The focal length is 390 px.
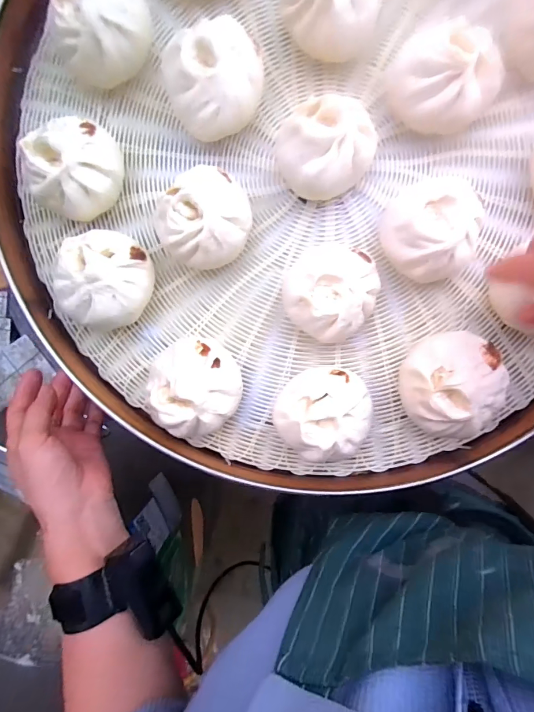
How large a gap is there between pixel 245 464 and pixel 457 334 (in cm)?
18.8

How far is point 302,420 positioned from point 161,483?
502mm

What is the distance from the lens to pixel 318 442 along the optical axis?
10.53 inches

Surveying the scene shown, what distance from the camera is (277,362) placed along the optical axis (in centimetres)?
31.1

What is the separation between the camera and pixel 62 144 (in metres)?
0.262

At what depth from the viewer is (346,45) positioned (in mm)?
271

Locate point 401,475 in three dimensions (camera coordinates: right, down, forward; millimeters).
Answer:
(106, 94, 307)

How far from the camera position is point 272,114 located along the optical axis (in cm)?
30.0

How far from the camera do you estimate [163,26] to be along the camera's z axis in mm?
295

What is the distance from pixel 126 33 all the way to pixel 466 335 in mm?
314

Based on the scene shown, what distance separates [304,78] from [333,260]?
146 millimetres

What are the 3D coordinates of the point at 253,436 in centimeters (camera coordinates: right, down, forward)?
(-1.1, 6.6, 31.7)

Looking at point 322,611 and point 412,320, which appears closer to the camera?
point 322,611

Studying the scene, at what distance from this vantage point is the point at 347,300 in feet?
0.871

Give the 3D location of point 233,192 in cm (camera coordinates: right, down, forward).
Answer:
(-2.3, -11.4, 27.3)

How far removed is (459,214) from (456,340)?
84mm

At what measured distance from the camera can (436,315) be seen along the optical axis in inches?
11.94

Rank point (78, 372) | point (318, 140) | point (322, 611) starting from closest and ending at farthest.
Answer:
point (322, 611) < point (318, 140) < point (78, 372)

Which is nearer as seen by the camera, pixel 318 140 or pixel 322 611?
pixel 322 611

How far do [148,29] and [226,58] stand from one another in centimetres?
7.4

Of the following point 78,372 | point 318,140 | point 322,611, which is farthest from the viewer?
point 78,372

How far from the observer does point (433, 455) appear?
0.309m
